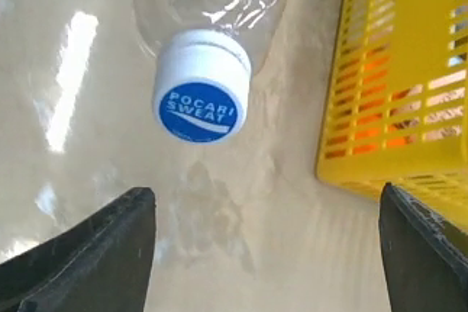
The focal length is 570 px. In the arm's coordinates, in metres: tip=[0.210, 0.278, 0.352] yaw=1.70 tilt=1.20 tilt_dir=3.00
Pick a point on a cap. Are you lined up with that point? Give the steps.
Cap: pixel (203, 64)
Going straight down, the gripper lands at: (2, 244)
Error right in the image ≈ -0.009 m, ignoring height (the point only appears right of the landing spot because of the viewpoint)
Error up in the image ≈ 0.041 m
Image right, in the arm's axes = (cos(yaw), sin(yaw)) = (cos(1.70), sin(1.70)) = (-0.129, 0.992)
Image up, in the arm's axes = (-sin(yaw), cos(yaw)) = (-0.992, -0.129)
Move = error right · image right + error up · image up = -0.009 · (-0.129, 0.992) + 0.041 · (-0.992, -0.129) = (-0.040, -0.014) m
Goal = tip + move = (0.210, 0.278) + (-0.040, -0.014) = (0.170, 0.264) m
Distance to move = √((-0.040)² + (-0.014)²) = 0.042 m
Lined up (within 0.02 m)? 0.042 ≥ 0.02, so no
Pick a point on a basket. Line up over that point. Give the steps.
Basket: pixel (438, 115)
Going straight down, the gripper lands at: (2, 244)
Error right in the image ≈ 0.279 m
Error up in the image ≈ 0.103 m
Image right, in the arm's axes = (cos(yaw), sin(yaw)) = (cos(1.70), sin(1.70)) = (-0.129, 0.992)
Image up, in the arm's axes = (-sin(yaw), cos(yaw)) = (-0.992, -0.129)
Move = error right · image right + error up · image up = 0.279 · (-0.129, 0.992) + 0.103 · (-0.992, -0.129) = (-0.138, 0.263) m
Goal = tip + move = (0.210, 0.278) + (-0.138, 0.263) = (0.072, 0.541) m
Distance to move = √((-0.138)² + 0.263²) = 0.297 m
Lined up before moving (within 0.02 m)? 0.297 ≥ 0.02, so no
